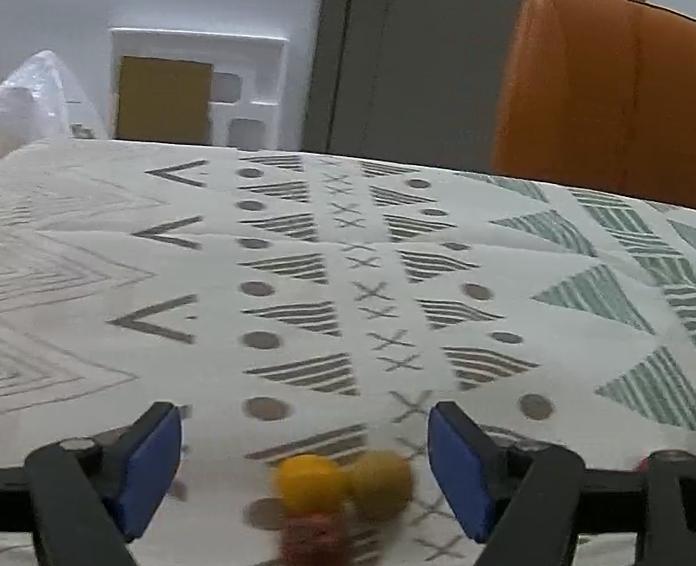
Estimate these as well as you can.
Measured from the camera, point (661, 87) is 30.4 inches away.
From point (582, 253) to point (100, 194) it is 13.0 inches.
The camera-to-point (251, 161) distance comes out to 18.7 inches.
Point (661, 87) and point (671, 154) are 3.7 inches apart.
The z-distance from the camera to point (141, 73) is 60.5 inches.
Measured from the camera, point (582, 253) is 17.0 inches away.
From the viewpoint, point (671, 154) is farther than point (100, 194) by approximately 15.6 inches.
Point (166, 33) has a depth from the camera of 59.6 inches.
